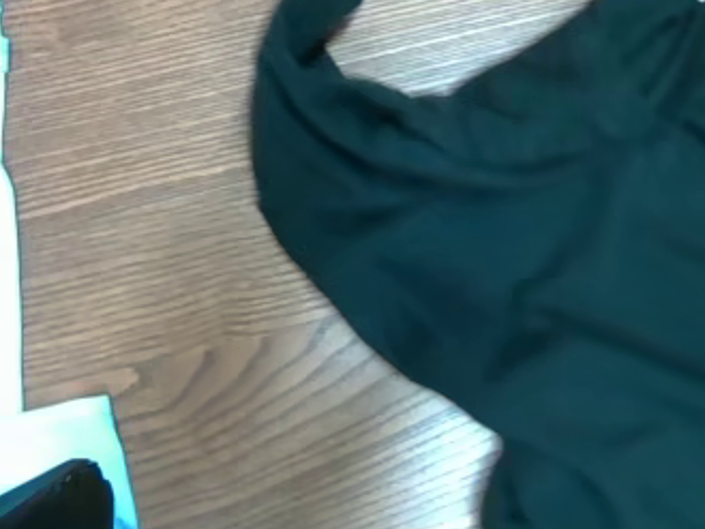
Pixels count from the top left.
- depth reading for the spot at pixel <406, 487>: 36.8cm
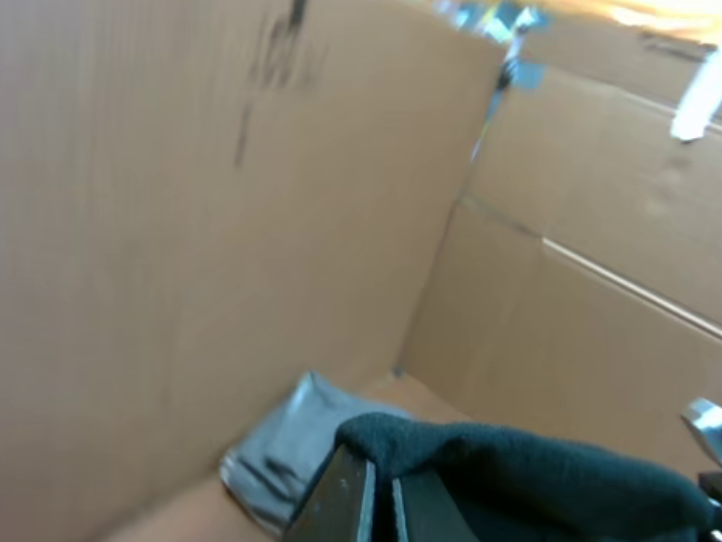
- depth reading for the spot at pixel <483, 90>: 98.1cm
